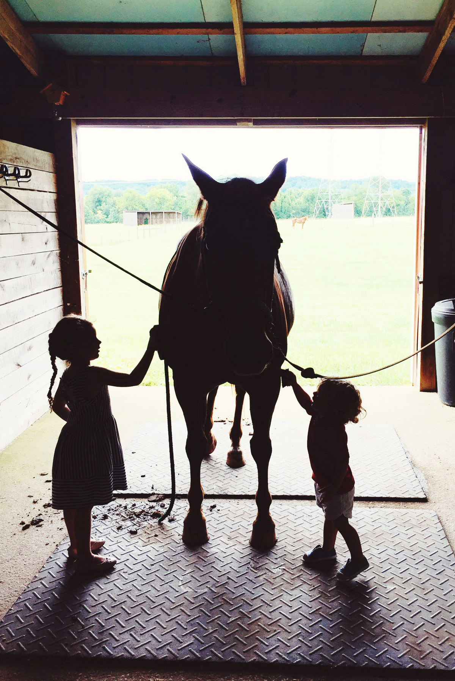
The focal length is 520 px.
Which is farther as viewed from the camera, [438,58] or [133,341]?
[133,341]

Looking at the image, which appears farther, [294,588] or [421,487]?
[421,487]

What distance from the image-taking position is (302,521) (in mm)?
2730

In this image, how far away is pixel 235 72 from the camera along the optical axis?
4.73m

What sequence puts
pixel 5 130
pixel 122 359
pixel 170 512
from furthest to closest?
pixel 122 359 > pixel 5 130 > pixel 170 512

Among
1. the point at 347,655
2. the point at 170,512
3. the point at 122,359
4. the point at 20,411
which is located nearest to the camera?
the point at 347,655

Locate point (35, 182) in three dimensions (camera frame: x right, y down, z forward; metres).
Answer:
(-1.65, -1.36, 4.50)

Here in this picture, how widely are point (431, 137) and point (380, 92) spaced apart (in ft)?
2.14

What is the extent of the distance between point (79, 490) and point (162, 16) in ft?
12.4

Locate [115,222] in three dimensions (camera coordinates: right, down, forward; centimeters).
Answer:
(-137, -145, 640)

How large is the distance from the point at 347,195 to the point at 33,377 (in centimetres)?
476

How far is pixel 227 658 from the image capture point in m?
1.77

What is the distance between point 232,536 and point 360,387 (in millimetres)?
3289

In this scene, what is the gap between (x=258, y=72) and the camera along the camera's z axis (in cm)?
476

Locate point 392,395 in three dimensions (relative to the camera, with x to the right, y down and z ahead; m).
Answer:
(1.61, 0.54, 5.09)

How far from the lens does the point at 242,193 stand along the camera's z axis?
2.03 metres

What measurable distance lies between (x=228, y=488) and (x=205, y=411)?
0.48 metres

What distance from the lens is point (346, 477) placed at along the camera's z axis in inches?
86.1

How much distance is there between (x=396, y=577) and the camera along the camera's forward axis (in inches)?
87.7

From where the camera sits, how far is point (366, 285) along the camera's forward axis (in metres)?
11.1

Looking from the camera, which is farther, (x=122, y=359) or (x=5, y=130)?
(x=122, y=359)

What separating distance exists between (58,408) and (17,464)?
160 centimetres

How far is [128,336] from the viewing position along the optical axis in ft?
27.6
